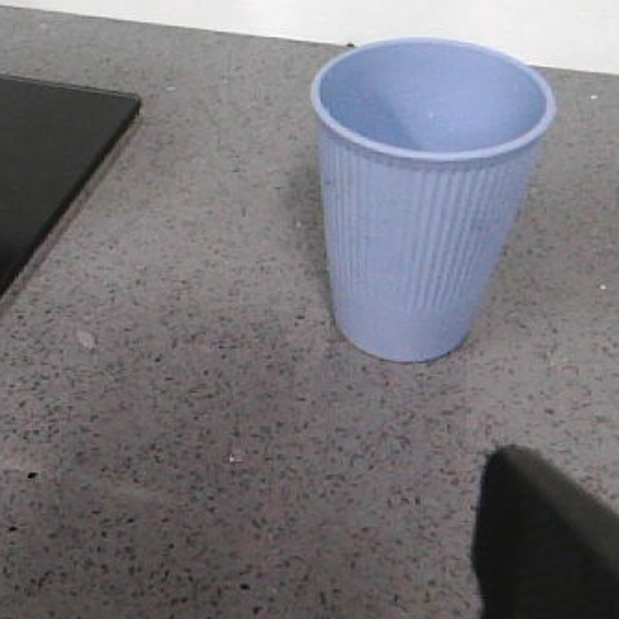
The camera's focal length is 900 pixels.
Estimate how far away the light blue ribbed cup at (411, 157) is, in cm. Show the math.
Physical size ≈ 12.1 cm
Edges: (345, 334), (455, 41)
Size in pixels = √((455 - 345)² + (334 - 41)²) = 313 px
Depth = focal length · physical size / size in pixels = 900 · 12.1 / 313 = 34.8 cm
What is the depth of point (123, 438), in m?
0.341
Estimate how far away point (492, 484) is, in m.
0.109
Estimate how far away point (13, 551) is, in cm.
30.5
